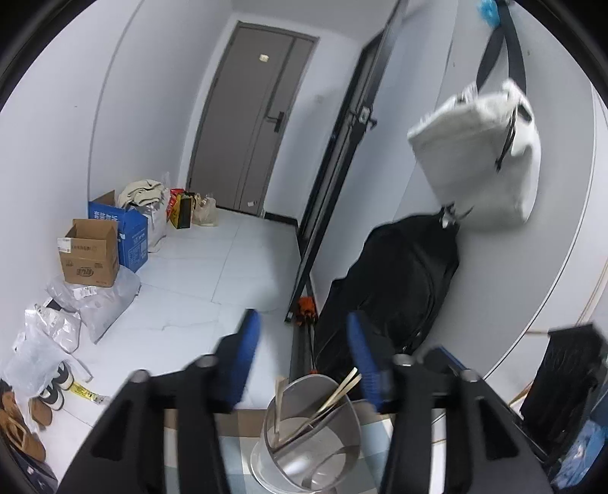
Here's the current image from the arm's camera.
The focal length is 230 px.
- I'd like the distance from the camera to point column 204, row 377.
- approximately 6.8cm
- Find the depth of point column 349, row 138.
- approximately 75.3cm
- From the white bag near column 483, row 156, how far is the grey door near column 251, row 122?
- approximately 219.9cm
- From this vantage point, how far off is the grey door near column 251, row 122?
- approximately 192.8cm
- How far from the camera would you say the white bag near column 483, row 156 is?
- approximately 21.7cm
